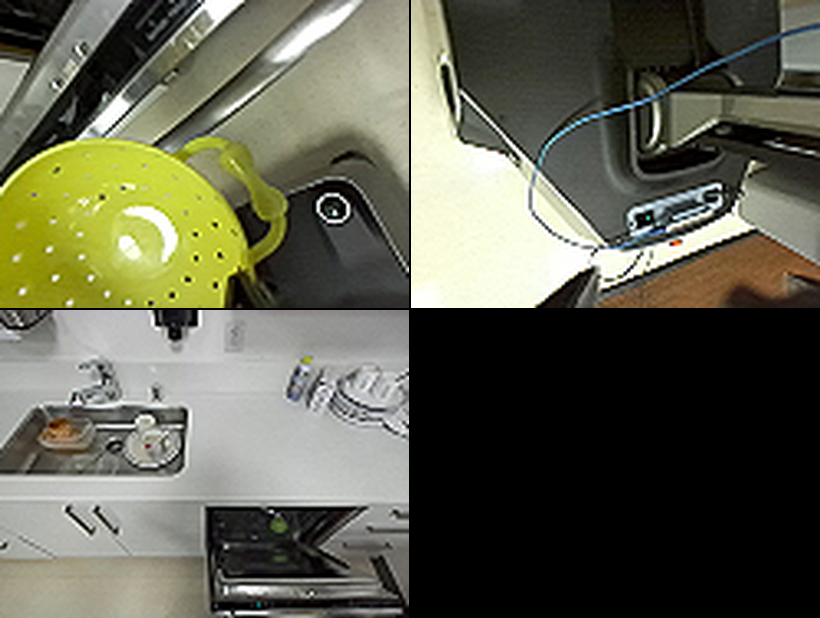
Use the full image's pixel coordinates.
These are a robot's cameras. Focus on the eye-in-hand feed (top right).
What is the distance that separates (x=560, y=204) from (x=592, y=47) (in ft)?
0.848

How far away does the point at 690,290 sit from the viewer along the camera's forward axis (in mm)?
1134

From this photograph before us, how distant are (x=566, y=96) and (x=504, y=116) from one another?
0.295ft

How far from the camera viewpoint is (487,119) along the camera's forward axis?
41.5cm

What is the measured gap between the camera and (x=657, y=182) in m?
0.531

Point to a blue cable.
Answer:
[573,125]

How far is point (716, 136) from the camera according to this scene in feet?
1.222

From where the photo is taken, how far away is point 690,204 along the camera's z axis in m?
0.574

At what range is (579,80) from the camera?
1.490 ft

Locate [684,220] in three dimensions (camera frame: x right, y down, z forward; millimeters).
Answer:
(126, 123, 535)

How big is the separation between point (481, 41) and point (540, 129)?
5.33 inches

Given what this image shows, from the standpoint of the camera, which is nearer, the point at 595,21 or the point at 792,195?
the point at 595,21

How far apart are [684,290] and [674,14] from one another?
0.979 metres

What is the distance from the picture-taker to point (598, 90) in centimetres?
46.6

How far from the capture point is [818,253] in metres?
0.913

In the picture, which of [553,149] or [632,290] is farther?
[632,290]

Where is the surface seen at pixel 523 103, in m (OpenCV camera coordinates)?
(-0.127, -0.071, 0.431)

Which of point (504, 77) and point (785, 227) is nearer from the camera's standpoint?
point (504, 77)
